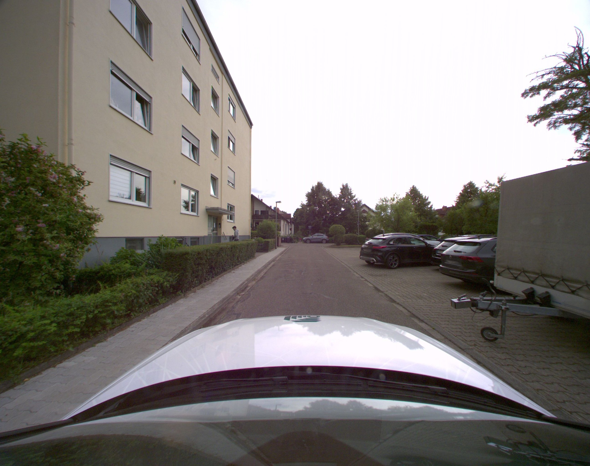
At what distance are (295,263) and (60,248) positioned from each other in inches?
342

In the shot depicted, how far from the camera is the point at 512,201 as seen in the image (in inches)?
151

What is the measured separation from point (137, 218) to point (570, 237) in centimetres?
1032

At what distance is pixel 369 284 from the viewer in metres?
6.76

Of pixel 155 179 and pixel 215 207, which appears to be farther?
pixel 215 207

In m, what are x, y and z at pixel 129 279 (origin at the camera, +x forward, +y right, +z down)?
(4.66, -3.58, 1.00)

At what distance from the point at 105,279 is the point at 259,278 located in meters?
4.17

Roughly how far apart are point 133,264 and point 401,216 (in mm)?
24382

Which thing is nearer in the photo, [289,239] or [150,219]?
[150,219]

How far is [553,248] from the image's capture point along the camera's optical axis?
316cm

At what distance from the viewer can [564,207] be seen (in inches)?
119

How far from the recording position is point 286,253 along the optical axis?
17.8m

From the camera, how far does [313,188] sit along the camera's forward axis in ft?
135

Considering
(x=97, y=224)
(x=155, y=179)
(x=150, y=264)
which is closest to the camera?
(x=97, y=224)

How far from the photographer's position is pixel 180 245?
6873 millimetres

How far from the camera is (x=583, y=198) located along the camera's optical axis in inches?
112

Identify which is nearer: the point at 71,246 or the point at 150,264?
the point at 71,246

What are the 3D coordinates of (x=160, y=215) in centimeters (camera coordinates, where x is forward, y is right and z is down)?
(885, -555, -65)

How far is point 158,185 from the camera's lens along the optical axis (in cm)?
870

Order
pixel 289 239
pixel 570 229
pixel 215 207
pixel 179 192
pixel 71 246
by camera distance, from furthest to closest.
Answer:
1. pixel 289 239
2. pixel 215 207
3. pixel 179 192
4. pixel 71 246
5. pixel 570 229

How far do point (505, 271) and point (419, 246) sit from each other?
6.44 m

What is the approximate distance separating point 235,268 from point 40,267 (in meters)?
5.72

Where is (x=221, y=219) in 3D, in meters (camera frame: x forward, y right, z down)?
(15.39, -5.42, -0.88)
